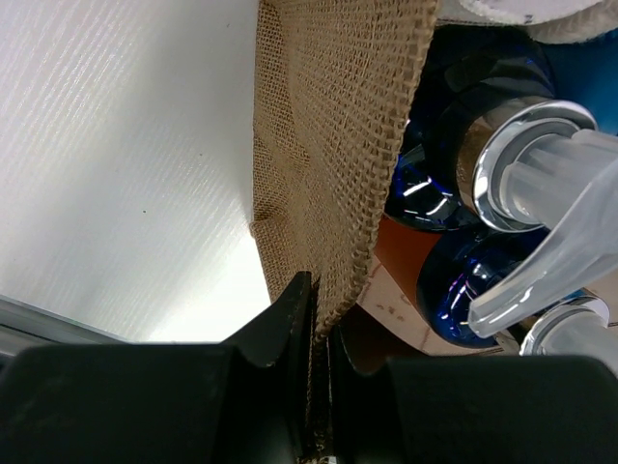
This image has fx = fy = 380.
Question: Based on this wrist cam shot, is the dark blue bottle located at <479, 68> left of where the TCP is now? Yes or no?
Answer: No

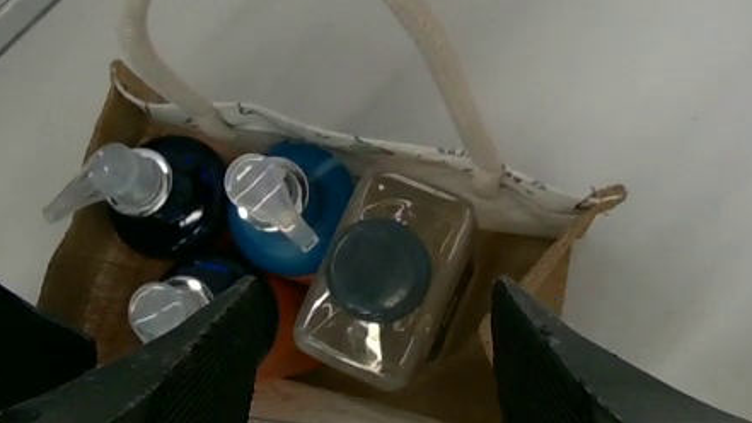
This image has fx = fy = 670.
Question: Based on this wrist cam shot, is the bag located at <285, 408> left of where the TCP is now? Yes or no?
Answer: Yes

